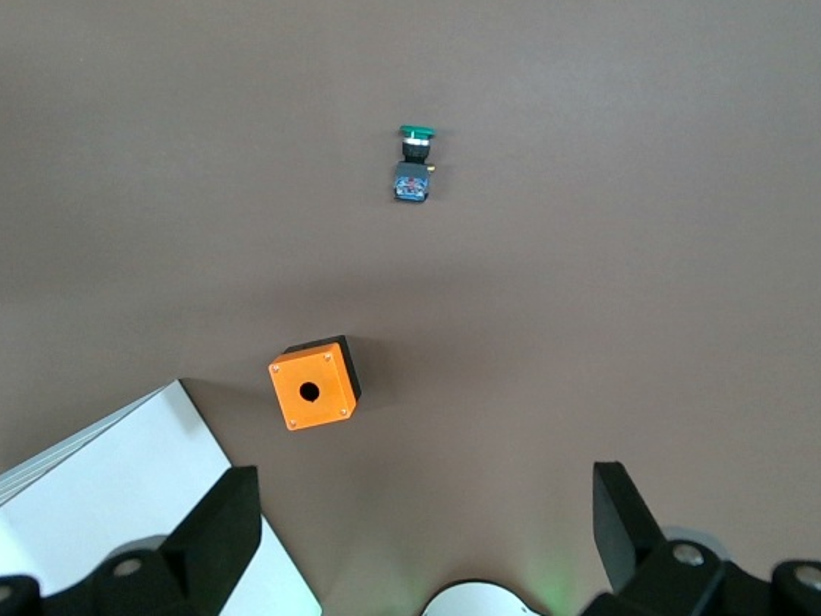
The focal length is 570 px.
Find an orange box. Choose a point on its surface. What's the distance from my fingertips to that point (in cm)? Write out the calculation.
Where the fingertips would meet: at (427, 473), depth ≈ 16.4 cm
Orange box: at (312, 375), depth ≈ 60.5 cm
Ahead = object depth - fingertip depth = 60.5 - 16.4 = 44.1 cm
Right of the fingertips ≈ -15.1 cm
Down from the fingertips ≈ 5.6 cm
Straight-line distance = √(ahead² + right² + down²) = √(44.1² + (-15.1)² + 5.6²) = 46.9 cm
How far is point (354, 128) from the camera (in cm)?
62.1
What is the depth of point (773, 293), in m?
0.640
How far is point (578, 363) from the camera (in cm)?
66.0
